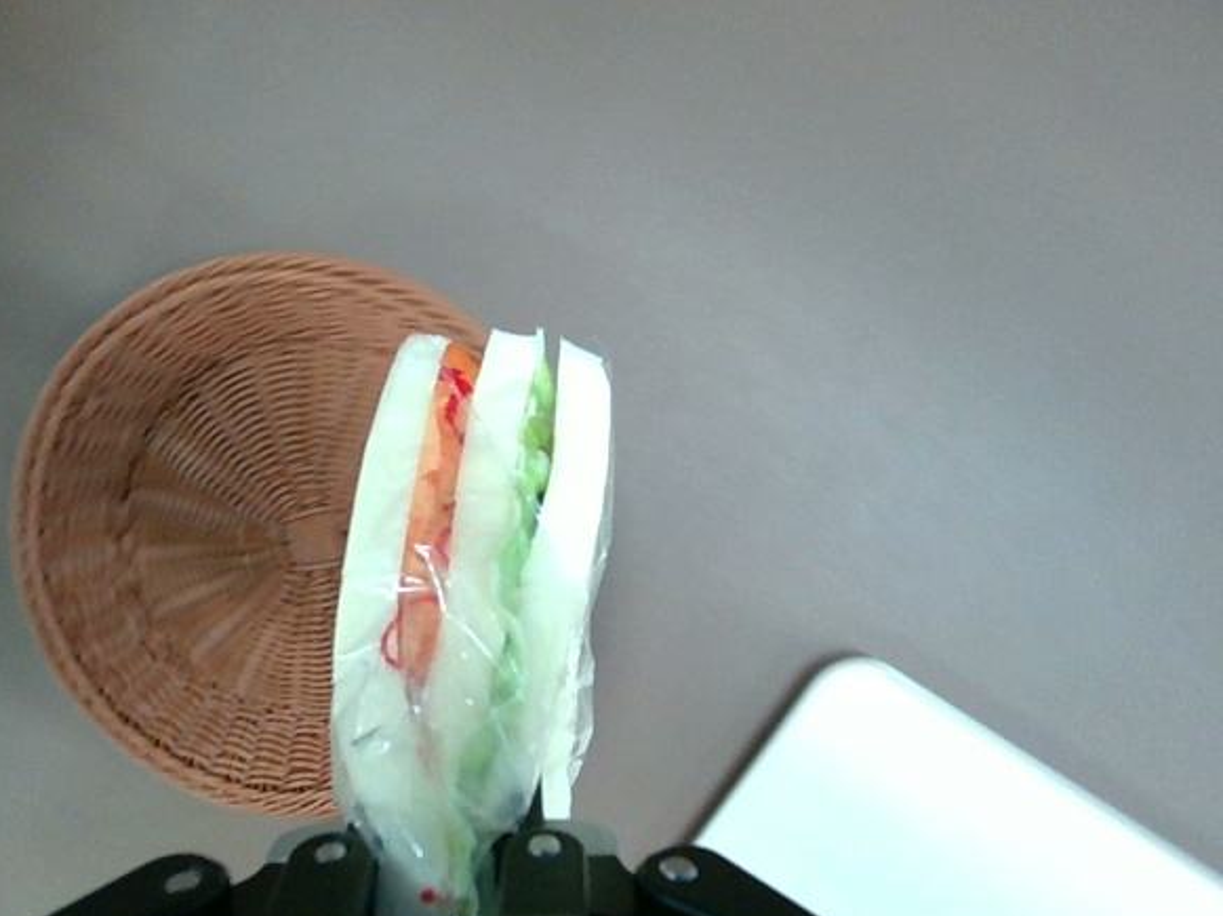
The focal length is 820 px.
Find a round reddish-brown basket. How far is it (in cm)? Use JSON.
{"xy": [192, 451], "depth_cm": 45.5}
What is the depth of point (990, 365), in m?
0.450
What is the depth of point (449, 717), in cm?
13.0
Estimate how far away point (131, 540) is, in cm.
45.9
